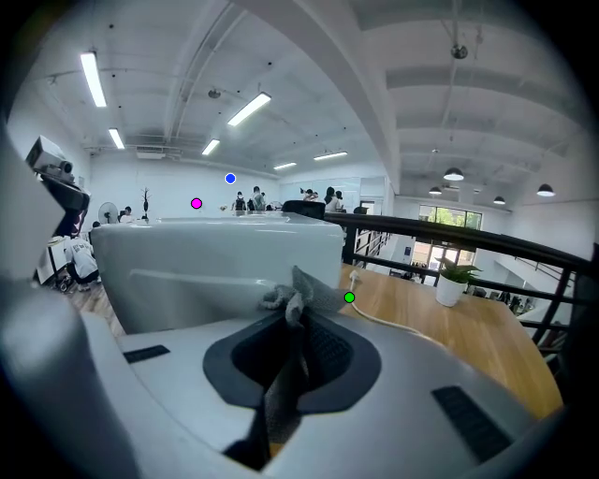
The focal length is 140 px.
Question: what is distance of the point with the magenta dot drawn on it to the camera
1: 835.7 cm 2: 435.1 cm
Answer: 2

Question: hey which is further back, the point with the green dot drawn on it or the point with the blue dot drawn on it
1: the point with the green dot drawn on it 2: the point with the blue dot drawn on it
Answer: 2

